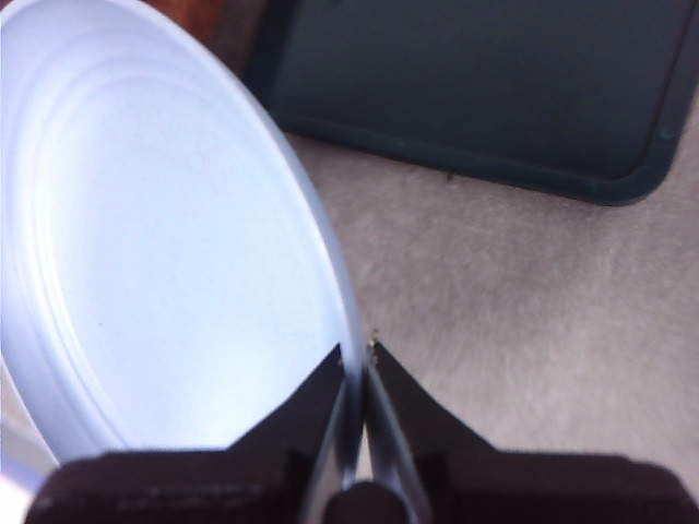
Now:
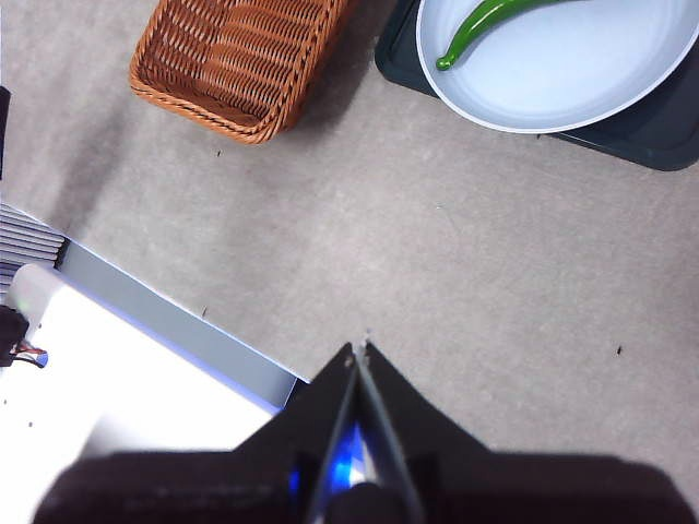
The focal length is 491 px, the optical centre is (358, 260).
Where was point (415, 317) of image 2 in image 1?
hidden
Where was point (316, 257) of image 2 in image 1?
hidden
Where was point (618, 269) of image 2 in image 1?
[577, 346]
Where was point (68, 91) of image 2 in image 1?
out of view
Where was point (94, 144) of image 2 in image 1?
out of view
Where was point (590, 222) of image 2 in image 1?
[531, 285]
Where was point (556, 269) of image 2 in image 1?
[498, 353]
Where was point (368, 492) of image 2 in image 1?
on the gripper
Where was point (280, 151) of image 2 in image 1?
hidden
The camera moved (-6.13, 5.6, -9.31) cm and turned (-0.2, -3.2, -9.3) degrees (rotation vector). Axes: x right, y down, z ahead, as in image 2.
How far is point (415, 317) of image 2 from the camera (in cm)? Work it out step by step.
In image 1: hidden, so can't triangulate
Depth by eye ~ 38.9 cm
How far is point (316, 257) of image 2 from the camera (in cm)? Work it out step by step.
In image 1: hidden, so can't triangulate
Depth by eye ~ 43.3 cm
